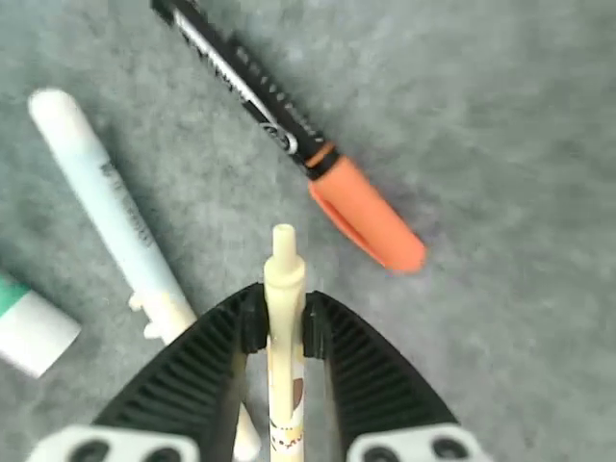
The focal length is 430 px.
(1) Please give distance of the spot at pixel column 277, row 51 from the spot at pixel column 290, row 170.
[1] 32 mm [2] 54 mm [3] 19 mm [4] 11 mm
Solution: 1
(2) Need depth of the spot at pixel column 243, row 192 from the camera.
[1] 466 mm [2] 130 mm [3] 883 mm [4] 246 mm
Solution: 2
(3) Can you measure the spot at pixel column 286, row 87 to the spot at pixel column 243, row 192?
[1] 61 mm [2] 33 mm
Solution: 2
